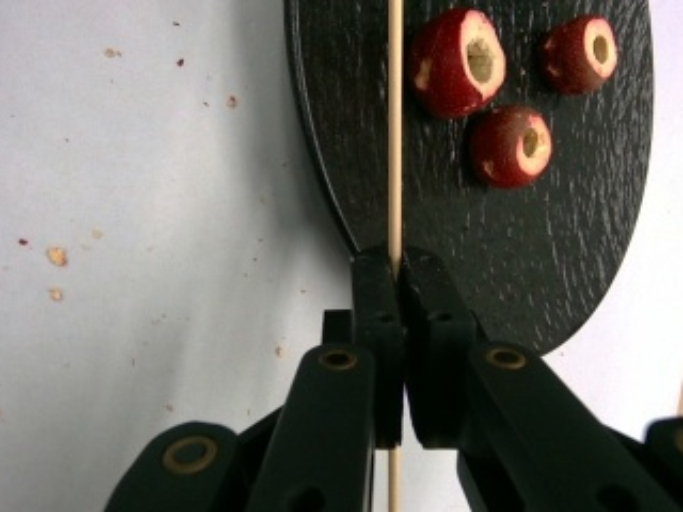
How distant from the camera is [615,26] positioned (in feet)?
0.69

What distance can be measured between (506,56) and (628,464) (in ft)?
0.54

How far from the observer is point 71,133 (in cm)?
9.9

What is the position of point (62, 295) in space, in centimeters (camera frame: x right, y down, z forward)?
(-5.9, 0.8, 10.0)

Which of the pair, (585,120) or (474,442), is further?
(585,120)

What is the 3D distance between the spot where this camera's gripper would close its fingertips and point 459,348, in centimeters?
3.9

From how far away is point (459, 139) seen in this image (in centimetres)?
16.1

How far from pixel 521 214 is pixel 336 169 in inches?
3.99

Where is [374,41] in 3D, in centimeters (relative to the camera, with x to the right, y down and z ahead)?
(0.9, -6.1, 13.1)

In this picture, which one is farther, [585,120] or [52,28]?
[585,120]

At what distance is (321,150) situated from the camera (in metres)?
0.11

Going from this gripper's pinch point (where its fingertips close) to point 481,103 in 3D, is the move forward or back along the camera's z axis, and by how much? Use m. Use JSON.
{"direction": "forward", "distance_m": 0.027}

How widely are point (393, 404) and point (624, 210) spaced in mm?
197

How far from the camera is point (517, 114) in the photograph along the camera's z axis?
154 mm

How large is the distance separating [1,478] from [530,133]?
0.17 m

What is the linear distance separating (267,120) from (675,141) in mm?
311

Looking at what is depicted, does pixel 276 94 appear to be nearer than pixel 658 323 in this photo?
Yes

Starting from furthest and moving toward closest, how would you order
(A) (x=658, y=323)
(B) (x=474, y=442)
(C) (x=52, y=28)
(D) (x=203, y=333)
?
(A) (x=658, y=323)
(D) (x=203, y=333)
(C) (x=52, y=28)
(B) (x=474, y=442)

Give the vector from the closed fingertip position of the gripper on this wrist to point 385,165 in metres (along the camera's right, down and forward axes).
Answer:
(0.001, -0.033, 0.022)

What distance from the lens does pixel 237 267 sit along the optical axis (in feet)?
0.41

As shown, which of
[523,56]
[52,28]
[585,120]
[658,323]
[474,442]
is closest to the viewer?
[474,442]

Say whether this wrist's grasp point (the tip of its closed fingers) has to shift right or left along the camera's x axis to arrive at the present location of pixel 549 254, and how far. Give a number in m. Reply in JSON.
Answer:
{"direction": "right", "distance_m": 0.076}

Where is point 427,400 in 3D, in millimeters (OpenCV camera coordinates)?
(15, 24, 77)

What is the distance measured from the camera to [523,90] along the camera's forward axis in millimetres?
183

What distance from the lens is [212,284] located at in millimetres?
120

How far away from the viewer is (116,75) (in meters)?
0.10

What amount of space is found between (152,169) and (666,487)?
110 mm
